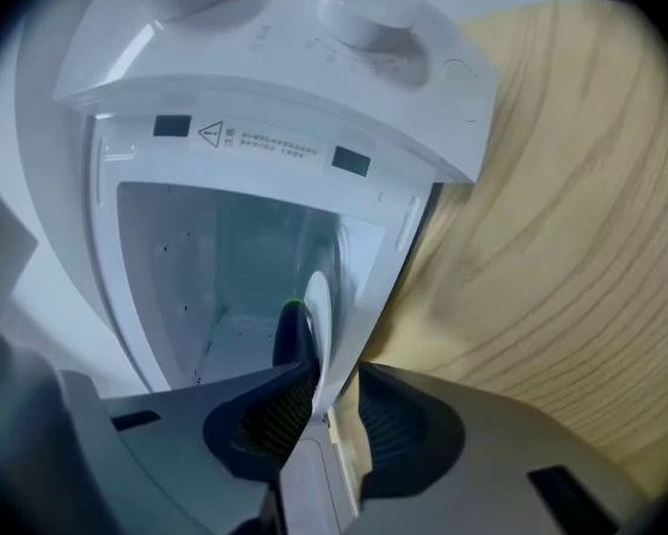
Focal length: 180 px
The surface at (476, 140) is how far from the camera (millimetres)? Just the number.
76
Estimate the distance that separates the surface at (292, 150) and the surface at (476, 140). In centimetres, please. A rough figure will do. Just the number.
11
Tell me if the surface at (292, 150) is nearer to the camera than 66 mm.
no
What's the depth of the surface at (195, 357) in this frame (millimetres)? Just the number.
228
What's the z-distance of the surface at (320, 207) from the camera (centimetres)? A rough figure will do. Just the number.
11
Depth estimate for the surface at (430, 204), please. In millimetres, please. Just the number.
138
